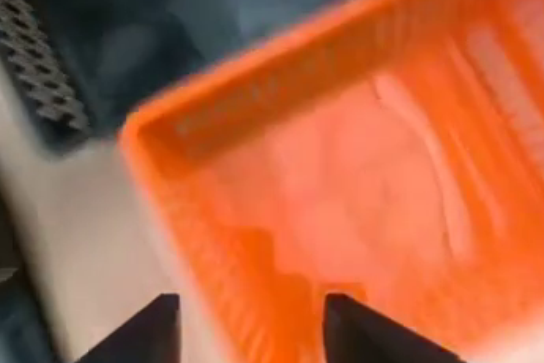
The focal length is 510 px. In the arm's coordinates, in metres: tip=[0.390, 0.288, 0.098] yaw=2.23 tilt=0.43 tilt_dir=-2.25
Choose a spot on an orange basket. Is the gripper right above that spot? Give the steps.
Orange basket: pixel (429, 161)
Going straight down, the gripper lands at: (264, 294)
Offset right in the picture ≈ 0.068 m
Offset up in the picture ≈ 0.055 m
Picture right, in the arm's axes = (cos(yaw), sin(yaw)) = (cos(2.23), sin(2.23)) = (-0.612, 0.790)
Picture up, in the arm's axes = (-sin(yaw), cos(yaw)) = (-0.790, -0.612)
Move = offset right × picture right + offset up × picture up = 0.068 × (-0.612, 0.790) + 0.055 × (-0.790, -0.612) = (-0.085, 0.020) m
Target = tip + move = (0.390, 0.288) + (-0.085, 0.020) = (0.305, 0.308) m
Length of the move = √((-0.085)² + 0.020²) = 0.087 m
Lined up (within 0.02 m)? 0.087 ≥ 0.02, so no
